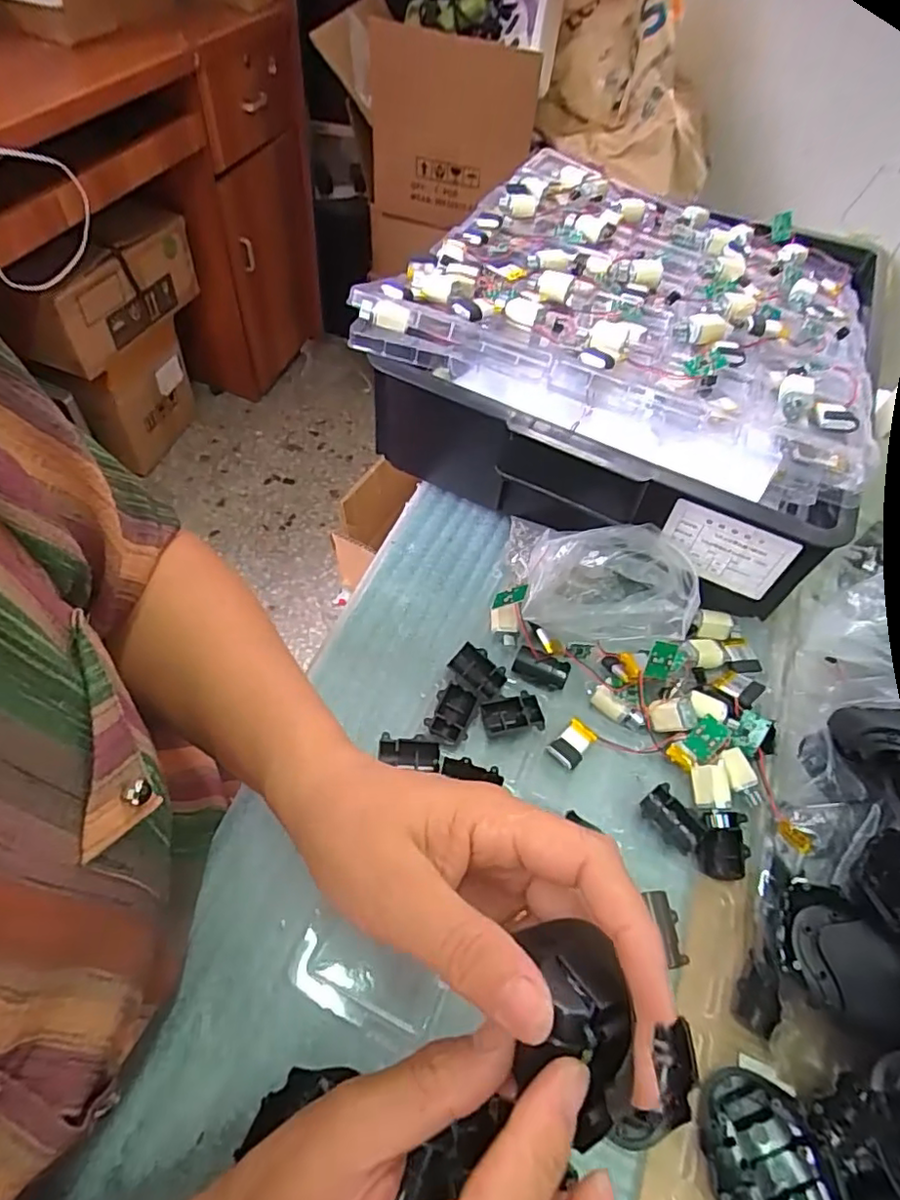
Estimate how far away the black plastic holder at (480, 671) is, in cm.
40.0
